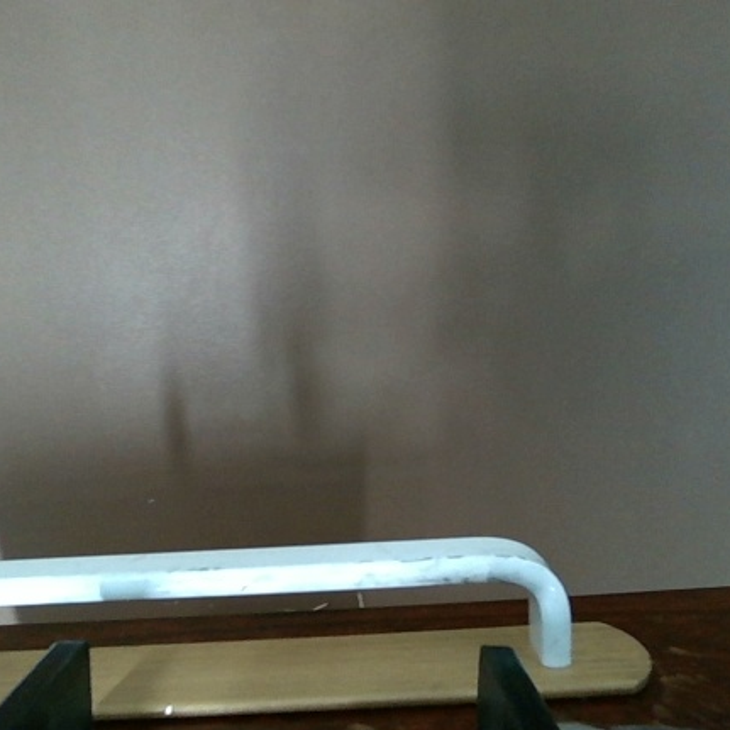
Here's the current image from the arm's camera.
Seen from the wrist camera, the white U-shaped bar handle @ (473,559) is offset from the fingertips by 1.8 inches right.
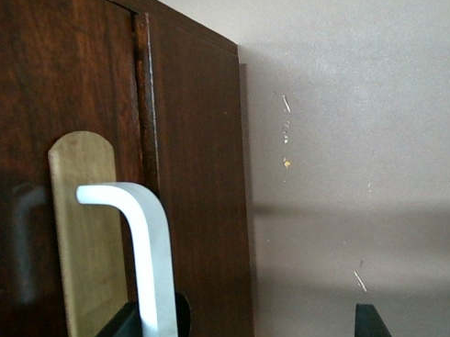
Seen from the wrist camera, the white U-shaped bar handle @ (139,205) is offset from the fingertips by 1.5 inches left.
